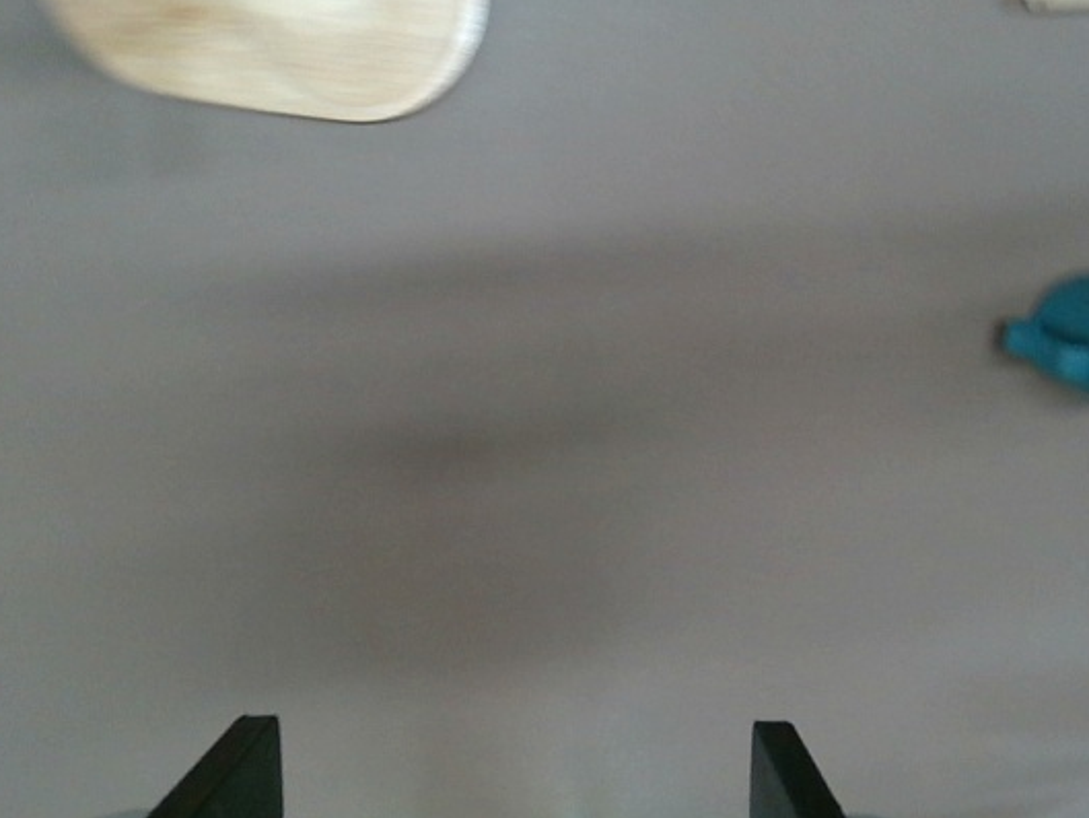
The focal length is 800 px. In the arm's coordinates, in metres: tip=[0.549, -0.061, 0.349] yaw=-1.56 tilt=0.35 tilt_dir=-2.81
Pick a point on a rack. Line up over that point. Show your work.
Rack: pixel (276, 21)
Where the gripper would land: (484, 302)
Offset right in the image ≈ -0.098 m
Offset up in the image ≈ 0.156 m
Image right, in the arm's axes = (cos(yaw), sin(yaw)) = (cos(-1.56), sin(-1.56)) = (0.011, -1.000)
Image up, in the arm's axes = (-sin(yaw), cos(yaw)) = (1.000, 0.011)
Move = offset right * image right + offset up * image up = -0.098 * (0.011, -1.000) + 0.156 * (1.000, 0.011) = (0.155, 0.100) m
New position = tip + move = (0.549, -0.061) + (0.155, 0.100) = (0.704, 0.039) m
Distance to move = sqrt(0.155^2 + 0.100^2) = 0.184 m
Lined up before moving (within 0.02 m)? 0.184 >= 0.02, so no
